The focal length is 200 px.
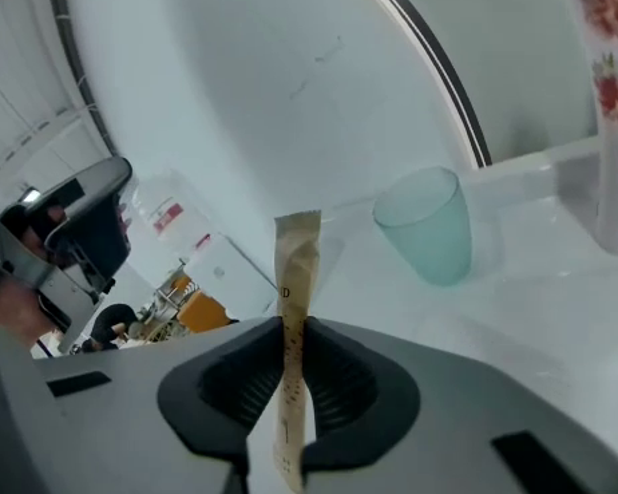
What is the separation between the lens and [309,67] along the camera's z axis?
0.643ft

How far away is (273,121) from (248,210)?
0.416 m

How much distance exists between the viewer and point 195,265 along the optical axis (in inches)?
41.06

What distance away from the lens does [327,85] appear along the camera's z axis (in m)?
0.208

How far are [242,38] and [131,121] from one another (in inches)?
45.46

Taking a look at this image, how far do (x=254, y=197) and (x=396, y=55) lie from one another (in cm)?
48.7

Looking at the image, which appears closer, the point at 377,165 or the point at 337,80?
the point at 337,80

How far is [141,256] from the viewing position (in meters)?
3.228

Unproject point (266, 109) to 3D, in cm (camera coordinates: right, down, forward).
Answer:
(-6.8, -22.9, 28.5)

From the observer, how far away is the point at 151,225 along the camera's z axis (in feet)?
3.107

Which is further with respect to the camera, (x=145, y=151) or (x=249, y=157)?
(x=145, y=151)

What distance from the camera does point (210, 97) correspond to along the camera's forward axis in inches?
12.82

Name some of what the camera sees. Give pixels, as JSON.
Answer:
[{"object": "toothbrush", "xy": [294, 273]}, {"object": "cup", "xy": [428, 225]}]

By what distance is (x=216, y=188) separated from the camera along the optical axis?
69.5 centimetres

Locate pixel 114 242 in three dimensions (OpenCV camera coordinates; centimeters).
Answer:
(-20.6, 0.3, 16.2)

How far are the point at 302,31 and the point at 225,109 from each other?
0.809 ft

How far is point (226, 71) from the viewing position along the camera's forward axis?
255 mm

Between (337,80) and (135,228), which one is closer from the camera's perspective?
(337,80)
